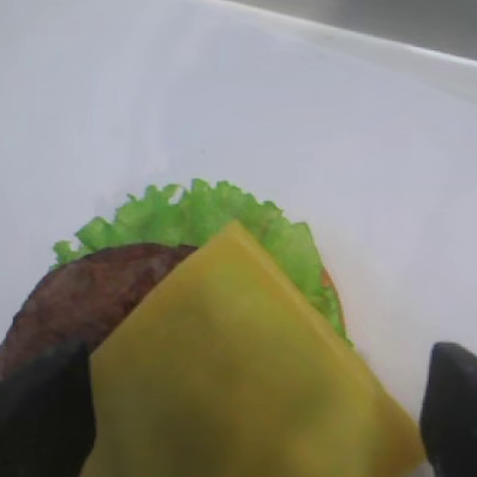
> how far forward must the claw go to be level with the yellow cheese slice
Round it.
1in.
